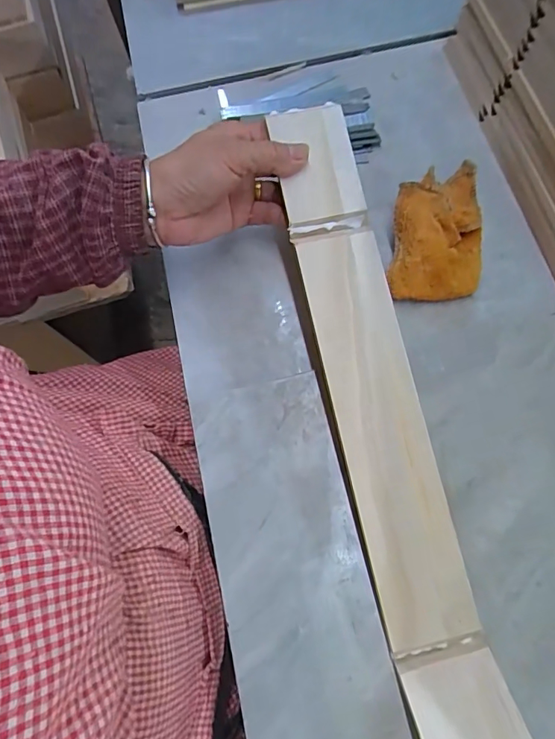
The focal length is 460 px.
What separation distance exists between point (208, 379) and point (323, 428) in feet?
0.31

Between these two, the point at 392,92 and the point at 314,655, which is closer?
the point at 314,655

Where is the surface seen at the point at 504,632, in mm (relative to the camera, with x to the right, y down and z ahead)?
(141, 163, 284)

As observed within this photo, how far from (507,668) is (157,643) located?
20.9cm

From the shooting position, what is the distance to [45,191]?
0.29 metres

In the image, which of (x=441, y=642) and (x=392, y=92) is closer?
(x=441, y=642)

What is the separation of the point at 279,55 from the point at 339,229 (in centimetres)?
25.5

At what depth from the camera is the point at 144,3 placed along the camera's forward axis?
1.629ft

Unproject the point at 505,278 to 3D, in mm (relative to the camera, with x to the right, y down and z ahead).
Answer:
(184, -73, 369)

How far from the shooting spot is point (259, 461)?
32.4cm

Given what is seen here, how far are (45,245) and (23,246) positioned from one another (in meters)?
0.02

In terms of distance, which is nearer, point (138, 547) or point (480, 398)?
point (138, 547)

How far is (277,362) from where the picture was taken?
352mm

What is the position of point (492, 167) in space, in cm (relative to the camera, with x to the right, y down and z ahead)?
(19.3, -18.1, 41.0)

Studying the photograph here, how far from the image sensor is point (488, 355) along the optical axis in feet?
1.12

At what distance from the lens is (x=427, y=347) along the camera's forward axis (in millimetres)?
347

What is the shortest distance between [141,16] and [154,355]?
380mm

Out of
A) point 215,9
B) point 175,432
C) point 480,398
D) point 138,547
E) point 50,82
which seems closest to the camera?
point 138,547

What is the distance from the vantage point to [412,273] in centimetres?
35.2

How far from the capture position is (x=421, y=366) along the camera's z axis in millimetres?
339

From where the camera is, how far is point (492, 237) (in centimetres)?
38.2

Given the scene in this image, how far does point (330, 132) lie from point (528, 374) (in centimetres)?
22.6

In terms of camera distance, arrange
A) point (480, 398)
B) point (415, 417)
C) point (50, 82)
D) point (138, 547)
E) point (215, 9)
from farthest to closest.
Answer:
point (50, 82) → point (215, 9) → point (480, 398) → point (415, 417) → point (138, 547)
